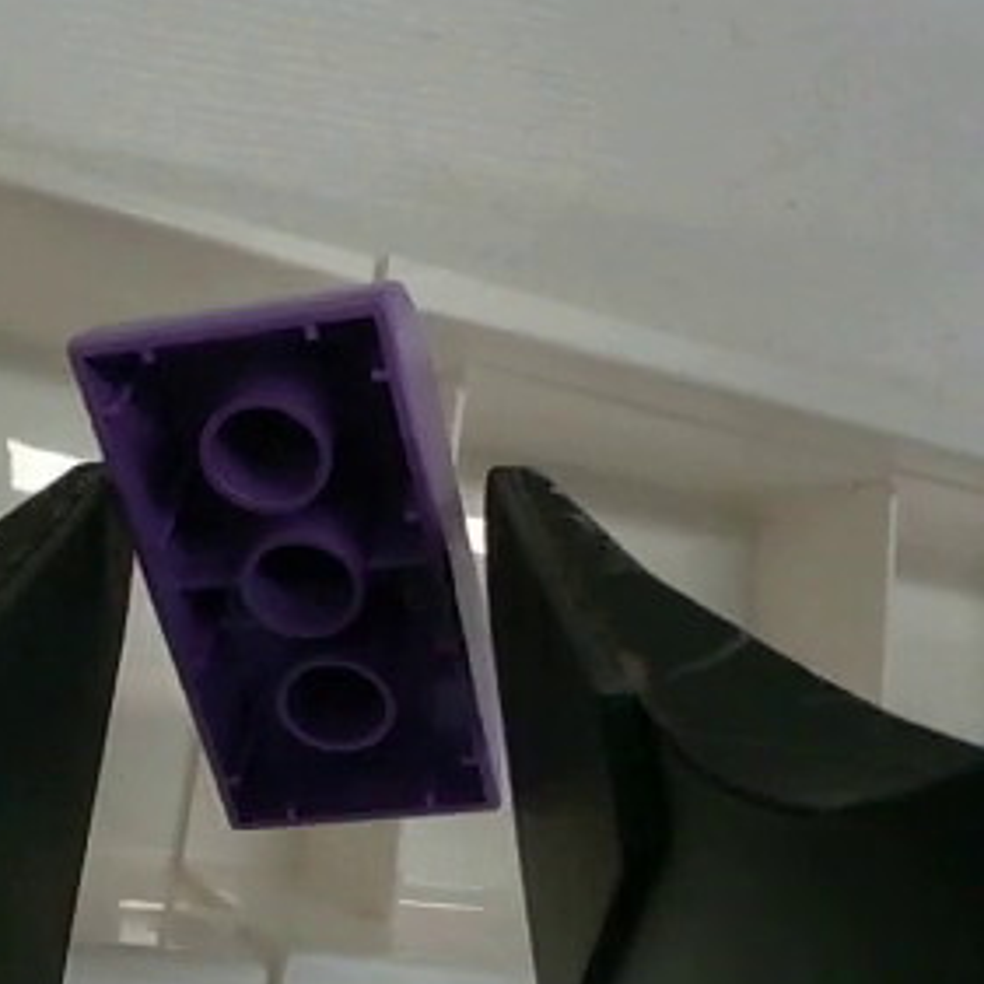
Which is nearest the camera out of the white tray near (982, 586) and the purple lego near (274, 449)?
The purple lego.
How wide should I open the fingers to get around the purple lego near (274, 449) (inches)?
Approx. 1.2 inches.
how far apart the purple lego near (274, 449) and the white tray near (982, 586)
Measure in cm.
Approx. 21.0 centimeters.
